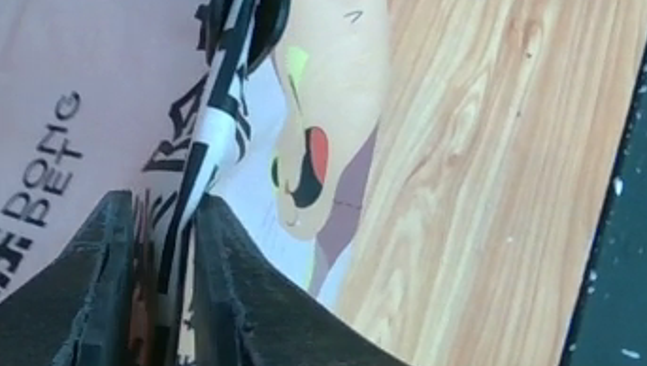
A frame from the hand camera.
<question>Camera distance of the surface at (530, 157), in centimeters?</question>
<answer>37.5 centimeters.</answer>
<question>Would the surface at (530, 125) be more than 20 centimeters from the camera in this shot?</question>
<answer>Yes.</answer>
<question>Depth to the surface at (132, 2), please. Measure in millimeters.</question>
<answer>180 millimeters.</answer>
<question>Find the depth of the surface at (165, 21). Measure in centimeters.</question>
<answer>17.5 centimeters.</answer>
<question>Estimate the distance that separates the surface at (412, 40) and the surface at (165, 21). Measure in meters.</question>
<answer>0.197 meters.</answer>
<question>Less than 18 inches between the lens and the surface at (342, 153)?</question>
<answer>Yes.</answer>
